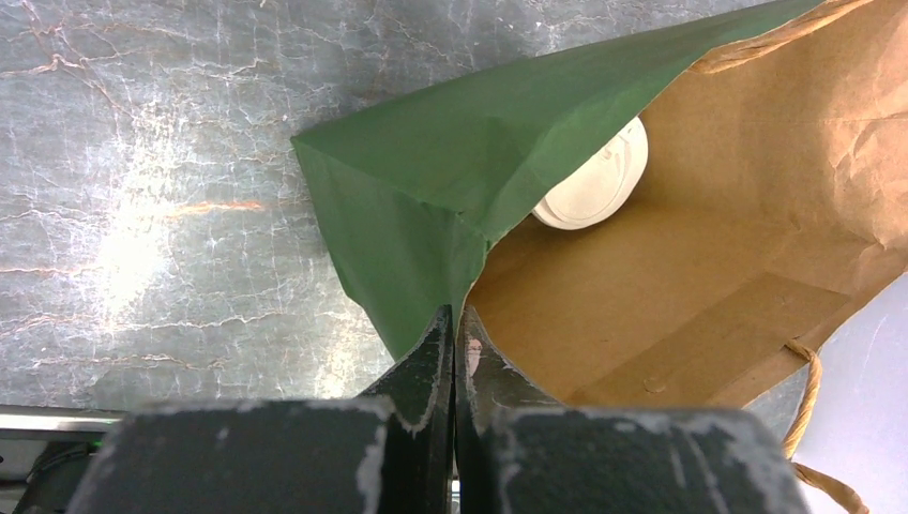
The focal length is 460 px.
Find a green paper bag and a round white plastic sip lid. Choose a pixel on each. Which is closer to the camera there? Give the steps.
Green paper bag: pixel (619, 304), depth ~ 24.5 cm
Round white plastic sip lid: pixel (591, 193), depth ~ 29.0 cm
Depths: 24.5 < 29.0
Closer: green paper bag
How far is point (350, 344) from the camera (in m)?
0.38
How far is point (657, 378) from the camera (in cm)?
19.8
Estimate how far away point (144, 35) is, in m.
0.28
